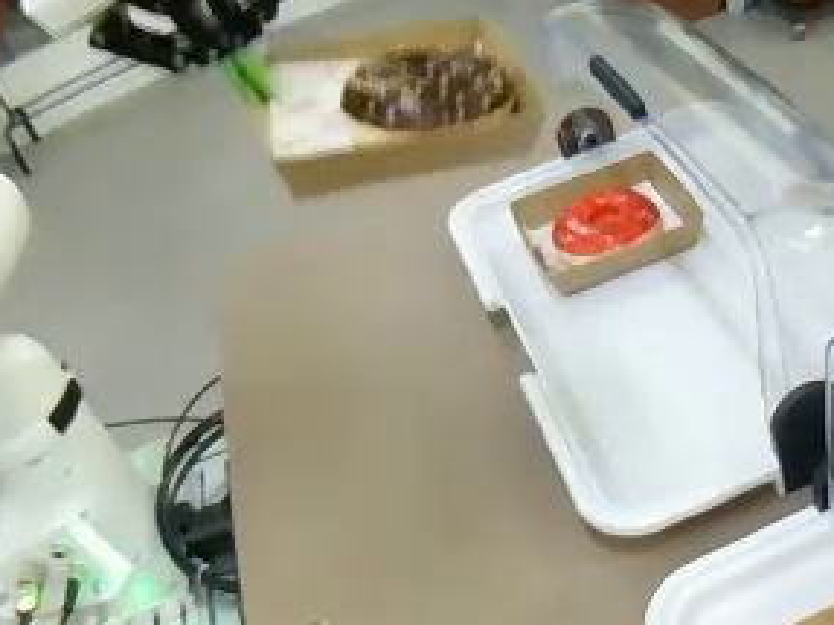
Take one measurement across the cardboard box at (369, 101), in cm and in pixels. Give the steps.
Actual size ~ 14.1 cm
Opposite edges: (266, 122), (528, 71)
Size in the image = sqrt((528 - 266)**2 + (122 - 71)**2) = 267 px
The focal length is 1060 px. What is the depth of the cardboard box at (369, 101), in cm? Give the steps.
Distance = focal length * actual size / size in the image = 1060 * 14.1 / 267 = 56.0 cm
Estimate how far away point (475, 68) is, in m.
0.54
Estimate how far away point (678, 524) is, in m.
0.67
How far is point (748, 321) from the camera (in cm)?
79.3
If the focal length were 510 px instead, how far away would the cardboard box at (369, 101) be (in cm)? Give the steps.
Distance = focal length * actual size / size in the image = 510 * 14.1 / 267 = 26.9 cm
